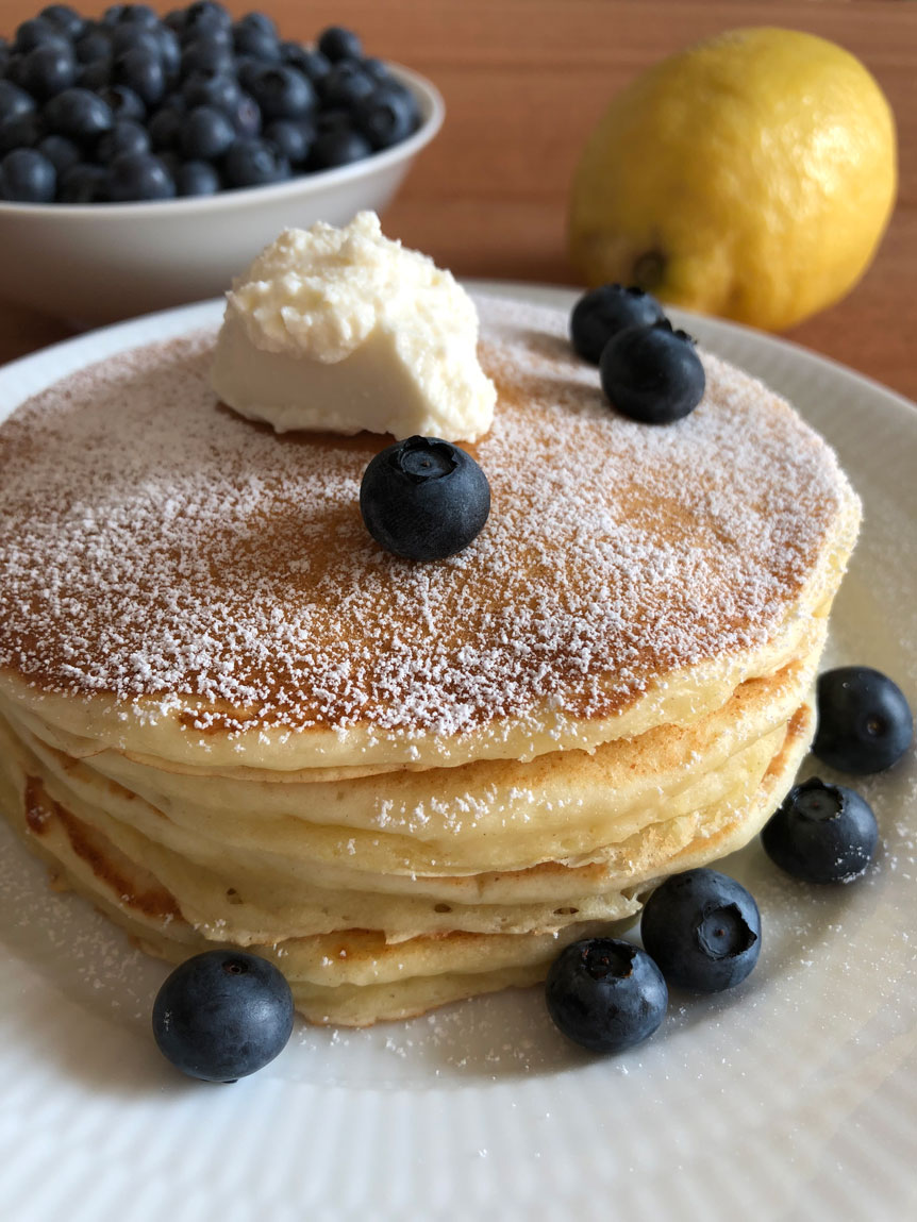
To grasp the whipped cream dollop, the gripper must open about 4 centimetres.
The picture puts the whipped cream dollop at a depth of 22 centimetres.
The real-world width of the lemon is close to 7 centimetres.
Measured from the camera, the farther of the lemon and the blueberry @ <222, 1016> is the lemon.
